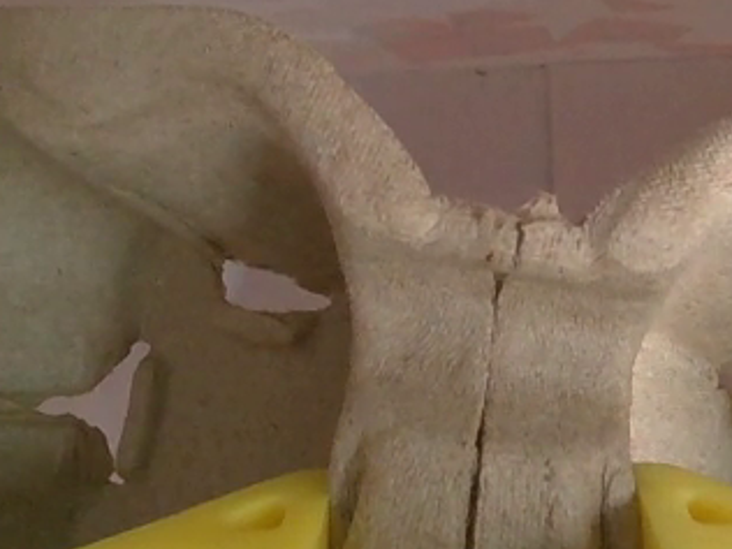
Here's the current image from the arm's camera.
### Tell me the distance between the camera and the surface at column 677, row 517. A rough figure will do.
8cm

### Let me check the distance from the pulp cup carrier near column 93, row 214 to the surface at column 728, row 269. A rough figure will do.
8cm

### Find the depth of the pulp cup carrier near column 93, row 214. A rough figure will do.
12cm

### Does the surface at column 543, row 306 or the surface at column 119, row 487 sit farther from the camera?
The surface at column 119, row 487

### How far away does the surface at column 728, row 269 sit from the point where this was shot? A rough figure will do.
10cm

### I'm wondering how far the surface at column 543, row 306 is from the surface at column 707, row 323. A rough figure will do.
4cm

